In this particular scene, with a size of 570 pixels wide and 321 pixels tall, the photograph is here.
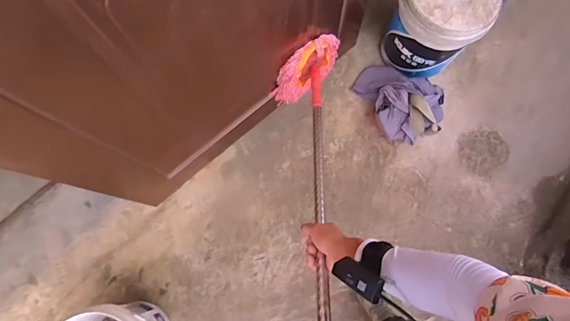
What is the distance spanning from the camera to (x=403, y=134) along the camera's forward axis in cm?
114.2

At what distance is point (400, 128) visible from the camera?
114.3 cm

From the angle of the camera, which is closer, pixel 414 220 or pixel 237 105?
pixel 237 105

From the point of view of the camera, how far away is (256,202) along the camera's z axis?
120.5 centimetres

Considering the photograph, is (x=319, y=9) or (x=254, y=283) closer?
(x=319, y=9)

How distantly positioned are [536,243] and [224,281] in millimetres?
1011

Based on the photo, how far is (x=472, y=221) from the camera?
1.167 m

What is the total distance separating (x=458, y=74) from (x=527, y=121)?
31.3 cm

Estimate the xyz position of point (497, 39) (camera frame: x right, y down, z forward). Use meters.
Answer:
(0.813, -0.463, 1.263)

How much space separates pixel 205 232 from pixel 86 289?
1.280 ft

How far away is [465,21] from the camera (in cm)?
93.2

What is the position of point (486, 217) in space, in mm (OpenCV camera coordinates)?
(691, 193, 1167)

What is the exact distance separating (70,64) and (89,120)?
137 mm

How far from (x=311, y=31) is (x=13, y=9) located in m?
0.679

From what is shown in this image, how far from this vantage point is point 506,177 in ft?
3.894

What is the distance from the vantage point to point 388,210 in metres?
1.189

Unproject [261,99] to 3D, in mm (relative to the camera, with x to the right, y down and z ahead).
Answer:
(-68, -188, 1086)

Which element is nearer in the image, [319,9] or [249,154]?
[319,9]

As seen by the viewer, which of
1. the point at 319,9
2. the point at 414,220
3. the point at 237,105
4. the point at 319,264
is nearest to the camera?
the point at 319,264

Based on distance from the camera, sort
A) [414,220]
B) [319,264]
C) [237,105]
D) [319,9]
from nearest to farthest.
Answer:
[319,264], [319,9], [237,105], [414,220]

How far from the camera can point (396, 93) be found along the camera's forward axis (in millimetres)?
1153

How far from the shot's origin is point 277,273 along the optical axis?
117.1cm

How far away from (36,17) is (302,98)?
887 mm
